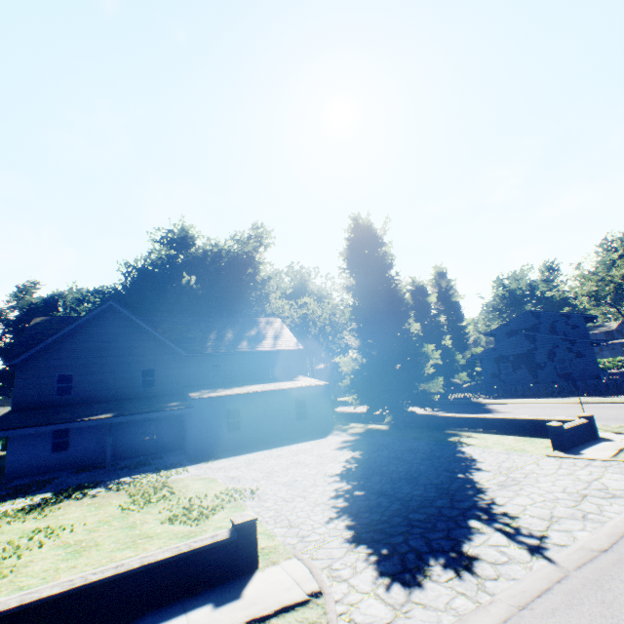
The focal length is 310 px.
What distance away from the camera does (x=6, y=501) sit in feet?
43.9

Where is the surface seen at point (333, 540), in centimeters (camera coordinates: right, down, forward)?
(48, 505, 689)

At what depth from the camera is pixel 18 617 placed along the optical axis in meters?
4.47

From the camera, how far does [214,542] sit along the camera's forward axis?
5773 mm

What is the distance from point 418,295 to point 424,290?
111 cm

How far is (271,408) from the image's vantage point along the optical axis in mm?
22141

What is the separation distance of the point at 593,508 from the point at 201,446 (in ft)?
61.2

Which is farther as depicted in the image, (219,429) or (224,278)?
(224,278)

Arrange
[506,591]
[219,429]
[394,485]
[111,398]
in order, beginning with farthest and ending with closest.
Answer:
[111,398] > [219,429] > [394,485] > [506,591]

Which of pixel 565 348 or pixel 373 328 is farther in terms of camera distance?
pixel 565 348

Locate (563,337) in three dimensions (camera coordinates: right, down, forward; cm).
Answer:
(2539, 261, 3155)

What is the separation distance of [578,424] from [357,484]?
9.32 meters

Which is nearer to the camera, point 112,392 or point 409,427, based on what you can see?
point 409,427

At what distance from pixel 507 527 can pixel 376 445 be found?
10.3 metres

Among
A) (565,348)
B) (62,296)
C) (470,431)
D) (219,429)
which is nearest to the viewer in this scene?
(470,431)

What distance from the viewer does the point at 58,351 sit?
21.4m

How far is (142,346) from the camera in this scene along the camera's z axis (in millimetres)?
23844

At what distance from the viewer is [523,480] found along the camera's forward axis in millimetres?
9102

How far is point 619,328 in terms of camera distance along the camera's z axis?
7731 centimetres

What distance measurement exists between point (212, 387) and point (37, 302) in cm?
5373

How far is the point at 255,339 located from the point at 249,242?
18223 millimetres

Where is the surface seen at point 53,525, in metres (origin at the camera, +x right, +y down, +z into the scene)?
(-8.20, 6.75, 9.88)

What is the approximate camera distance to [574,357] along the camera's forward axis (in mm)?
31188
